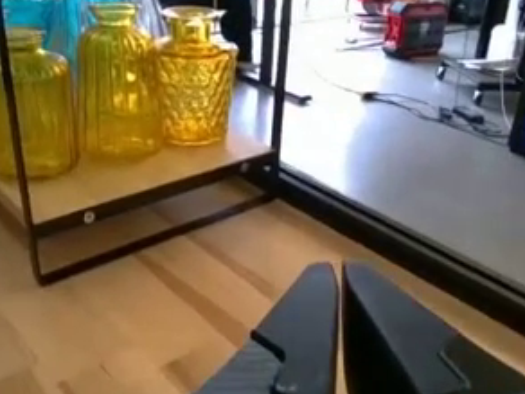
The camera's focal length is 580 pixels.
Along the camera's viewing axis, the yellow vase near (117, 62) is 411 millimetres out.
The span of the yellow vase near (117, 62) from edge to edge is 51 millimetres.
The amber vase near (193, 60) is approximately 59 millimetres in width.
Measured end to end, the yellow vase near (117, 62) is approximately 110 millimetres.
